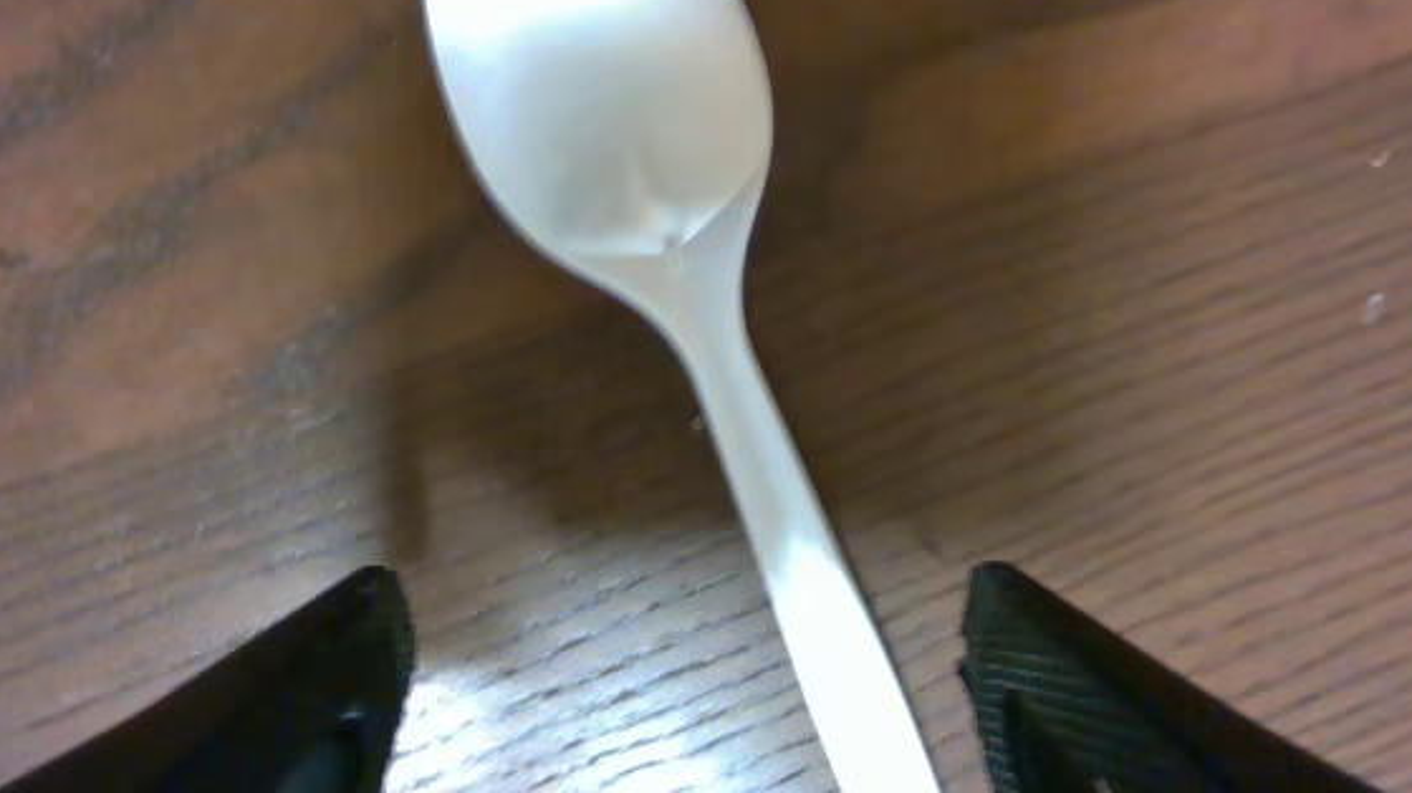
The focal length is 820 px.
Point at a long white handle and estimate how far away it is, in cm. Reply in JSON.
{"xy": [834, 642], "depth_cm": 11.0}
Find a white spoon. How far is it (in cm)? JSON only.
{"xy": [604, 77], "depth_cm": 9.8}
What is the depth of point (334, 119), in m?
0.101
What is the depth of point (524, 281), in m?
0.104
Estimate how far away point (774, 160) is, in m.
0.103
